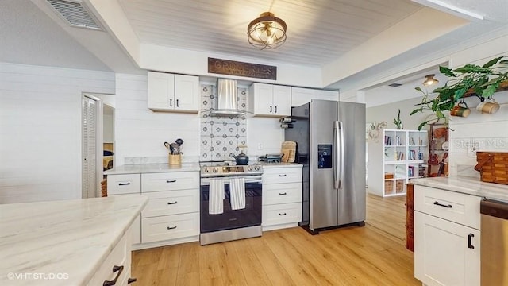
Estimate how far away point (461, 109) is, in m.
1.99
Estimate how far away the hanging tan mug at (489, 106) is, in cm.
177.5
